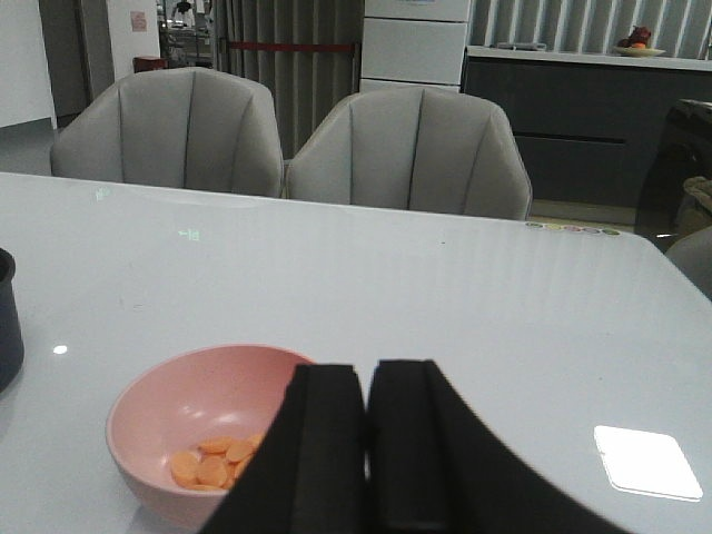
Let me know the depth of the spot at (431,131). Roughly 114.3 centimetres.
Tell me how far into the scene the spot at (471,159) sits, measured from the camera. Roughly 110.1 centimetres.
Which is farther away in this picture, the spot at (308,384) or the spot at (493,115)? The spot at (493,115).
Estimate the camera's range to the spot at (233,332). Roughly 51.3 centimetres.
